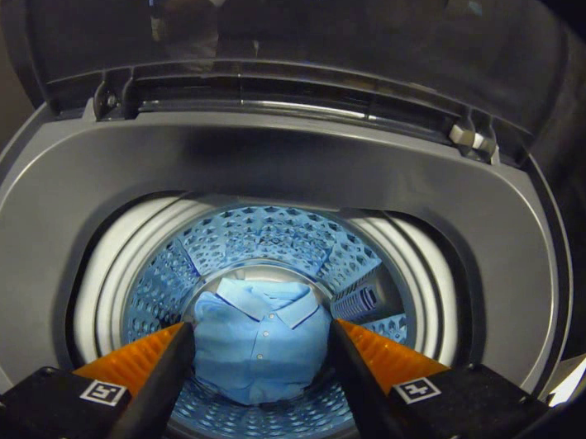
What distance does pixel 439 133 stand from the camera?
0.520 feet

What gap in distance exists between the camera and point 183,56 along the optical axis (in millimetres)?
117

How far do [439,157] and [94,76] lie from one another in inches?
8.78

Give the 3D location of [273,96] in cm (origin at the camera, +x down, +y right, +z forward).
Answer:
(-8.4, -1.0, 14.5)

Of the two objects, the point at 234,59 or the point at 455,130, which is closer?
the point at 234,59

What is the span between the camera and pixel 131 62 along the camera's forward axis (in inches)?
4.42

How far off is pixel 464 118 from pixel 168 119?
18.6cm

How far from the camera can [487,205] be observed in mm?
159

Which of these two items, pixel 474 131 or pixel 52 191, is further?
pixel 474 131

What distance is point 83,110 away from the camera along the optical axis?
13.0 cm

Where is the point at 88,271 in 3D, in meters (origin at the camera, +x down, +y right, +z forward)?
(0.044, -0.148, 0.154)

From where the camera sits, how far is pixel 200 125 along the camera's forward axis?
128 millimetres

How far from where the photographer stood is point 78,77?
0.110m

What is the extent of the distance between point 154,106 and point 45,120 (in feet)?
0.304

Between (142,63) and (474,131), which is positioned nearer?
(142,63)

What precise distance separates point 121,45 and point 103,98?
0.135ft

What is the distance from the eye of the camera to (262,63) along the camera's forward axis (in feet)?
0.412

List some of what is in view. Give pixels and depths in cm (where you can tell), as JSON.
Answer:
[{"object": "perforated drum", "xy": [266, 241]}, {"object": "white inner ring", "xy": [99, 302]}, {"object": "dark see-through lid", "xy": [299, 7]}, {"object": "top-loading washing machine", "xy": [258, 162]}, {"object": "hinge", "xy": [472, 138], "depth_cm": 14.6}, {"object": "folded light blue collared shirt", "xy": [261, 348]}]
